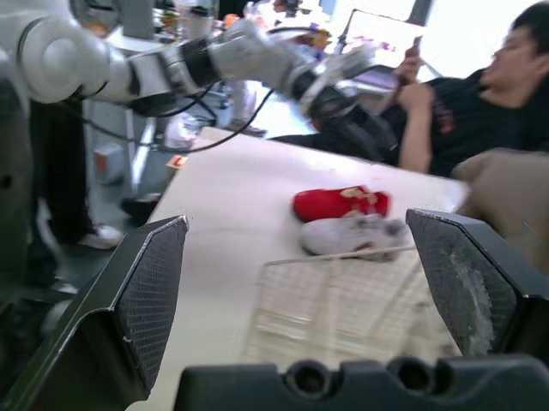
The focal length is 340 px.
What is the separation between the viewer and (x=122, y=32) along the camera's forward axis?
1.067 m

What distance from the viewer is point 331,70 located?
1.329 feet

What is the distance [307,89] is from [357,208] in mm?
204

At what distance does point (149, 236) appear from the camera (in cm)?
7.8

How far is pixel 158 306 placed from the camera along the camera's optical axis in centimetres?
7.7

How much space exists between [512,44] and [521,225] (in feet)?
3.122

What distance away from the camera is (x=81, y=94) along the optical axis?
1.160ft

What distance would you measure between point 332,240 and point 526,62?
0.807m

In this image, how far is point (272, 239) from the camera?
0.506m

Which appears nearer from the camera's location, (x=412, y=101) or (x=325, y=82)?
(x=325, y=82)

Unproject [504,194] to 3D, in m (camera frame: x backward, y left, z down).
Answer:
(-0.184, -0.128, -0.006)

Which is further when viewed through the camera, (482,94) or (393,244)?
(482,94)

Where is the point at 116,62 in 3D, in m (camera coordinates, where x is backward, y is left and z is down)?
(-0.375, 0.180, -0.163)

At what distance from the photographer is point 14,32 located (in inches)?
10.94

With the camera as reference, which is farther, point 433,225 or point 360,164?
point 360,164

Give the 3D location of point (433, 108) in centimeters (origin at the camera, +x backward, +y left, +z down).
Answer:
(-97.1, -46.4, -28.6)

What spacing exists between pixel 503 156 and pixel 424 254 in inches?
5.61

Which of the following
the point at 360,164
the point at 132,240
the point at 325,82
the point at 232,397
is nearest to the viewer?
the point at 232,397

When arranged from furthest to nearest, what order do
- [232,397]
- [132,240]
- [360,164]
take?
1. [360,164]
2. [132,240]
3. [232,397]

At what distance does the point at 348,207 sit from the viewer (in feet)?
1.717

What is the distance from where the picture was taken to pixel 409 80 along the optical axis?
1.010 m

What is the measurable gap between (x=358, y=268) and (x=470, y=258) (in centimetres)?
44.1

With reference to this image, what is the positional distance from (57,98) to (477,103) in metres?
1.009
